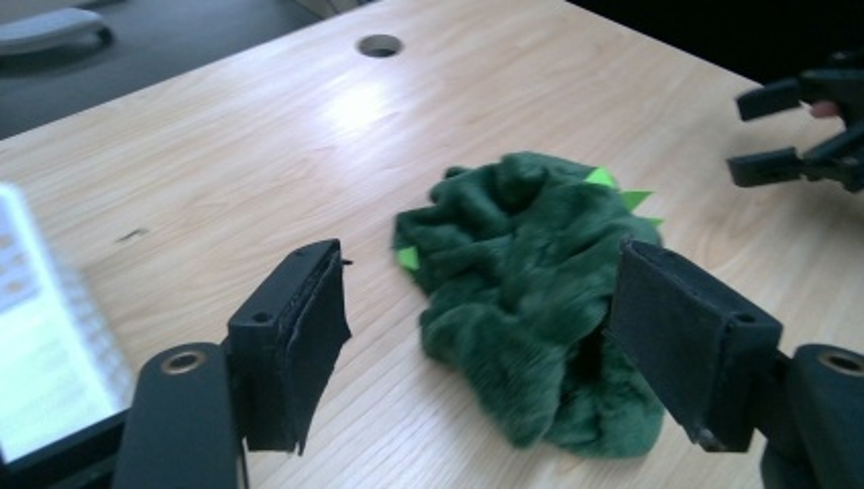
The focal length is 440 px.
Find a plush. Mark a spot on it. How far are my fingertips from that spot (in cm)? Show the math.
Where the fingertips would meet: at (470, 273), depth ≈ 11.4 cm
Plush: at (530, 274), depth ≈ 22.8 cm
Forward = object depth - fingertip depth = 22.8 - 11.4 = 11.4 cm
Right of the fingertips ≈ 4.1 cm
Down from the fingertips ≈ 0.8 cm
Total distance = √(forward² + right² + down²) = √(11.4² + 4.1² + 0.8²) = 12.1 cm
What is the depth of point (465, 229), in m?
0.264
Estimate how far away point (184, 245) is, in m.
0.306
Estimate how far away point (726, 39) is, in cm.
59.9
